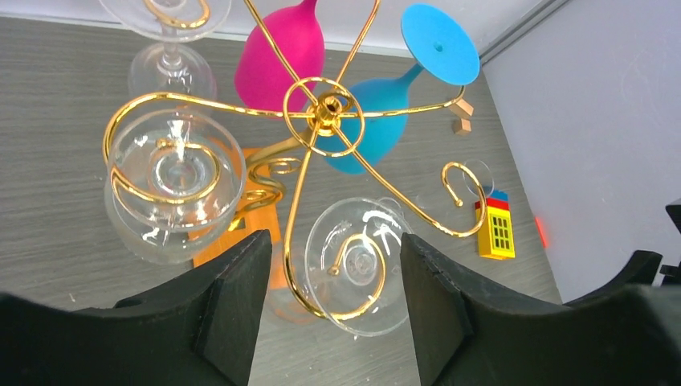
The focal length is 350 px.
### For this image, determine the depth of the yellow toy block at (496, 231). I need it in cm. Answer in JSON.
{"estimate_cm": 68.1}

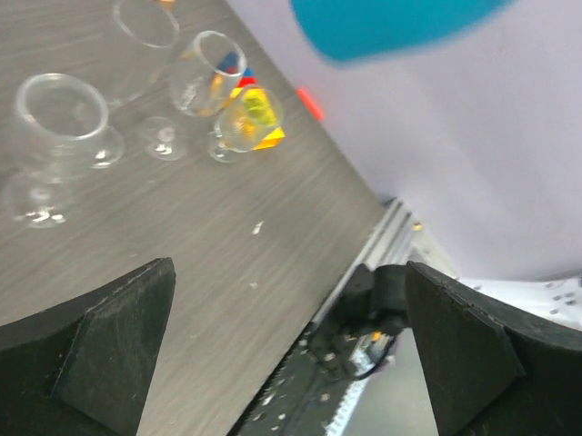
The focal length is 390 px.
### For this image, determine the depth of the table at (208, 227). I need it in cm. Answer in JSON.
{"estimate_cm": 53.8}

